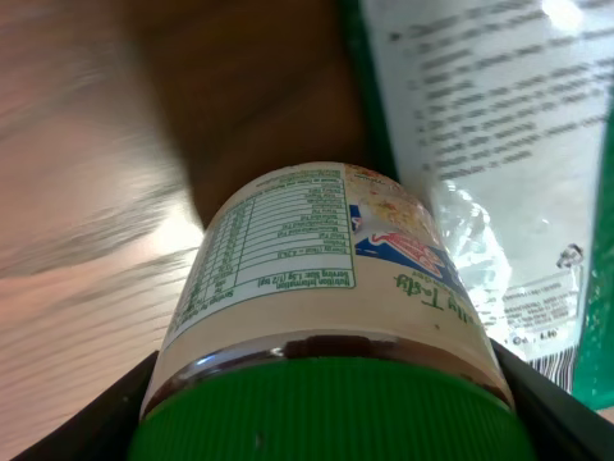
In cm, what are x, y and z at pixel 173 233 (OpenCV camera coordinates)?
(-3.8, 0.1, 12.0)

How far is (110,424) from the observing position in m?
0.063

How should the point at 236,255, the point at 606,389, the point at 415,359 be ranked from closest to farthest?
the point at 415,359 < the point at 236,255 < the point at 606,389

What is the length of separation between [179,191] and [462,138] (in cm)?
7.6

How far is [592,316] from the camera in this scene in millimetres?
144

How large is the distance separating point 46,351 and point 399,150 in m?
0.131

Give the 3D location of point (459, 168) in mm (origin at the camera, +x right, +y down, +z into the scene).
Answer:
(42, -17, 112)

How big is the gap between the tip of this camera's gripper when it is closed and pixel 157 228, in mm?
60

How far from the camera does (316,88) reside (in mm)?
102

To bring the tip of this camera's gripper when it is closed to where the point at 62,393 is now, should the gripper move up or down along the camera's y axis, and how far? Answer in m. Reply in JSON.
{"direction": "down", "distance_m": 0.025}

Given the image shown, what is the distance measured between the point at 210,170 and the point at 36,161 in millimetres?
42

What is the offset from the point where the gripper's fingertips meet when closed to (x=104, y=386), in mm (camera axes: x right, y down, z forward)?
(-75, 22, 57)

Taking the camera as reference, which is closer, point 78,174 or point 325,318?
point 325,318

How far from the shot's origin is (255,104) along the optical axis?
0.334ft

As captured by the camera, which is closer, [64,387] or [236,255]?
[236,255]

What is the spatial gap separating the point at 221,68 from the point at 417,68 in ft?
0.151

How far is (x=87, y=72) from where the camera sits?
0.093 metres

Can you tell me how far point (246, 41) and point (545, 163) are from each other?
0.085 m

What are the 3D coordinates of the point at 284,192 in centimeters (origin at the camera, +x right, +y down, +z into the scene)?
(-0.5, -0.8, 9.3)

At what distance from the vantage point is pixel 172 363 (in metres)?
0.065

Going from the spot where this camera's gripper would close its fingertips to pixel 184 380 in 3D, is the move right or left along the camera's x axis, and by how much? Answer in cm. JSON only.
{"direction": "left", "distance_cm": 1.9}

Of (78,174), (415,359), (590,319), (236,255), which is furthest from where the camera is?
(590,319)

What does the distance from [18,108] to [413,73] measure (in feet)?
0.304

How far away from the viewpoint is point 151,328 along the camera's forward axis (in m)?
0.139

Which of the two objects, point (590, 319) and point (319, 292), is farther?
point (590, 319)

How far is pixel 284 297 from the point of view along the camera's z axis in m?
0.065

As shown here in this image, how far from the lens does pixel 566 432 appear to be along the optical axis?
0.189ft
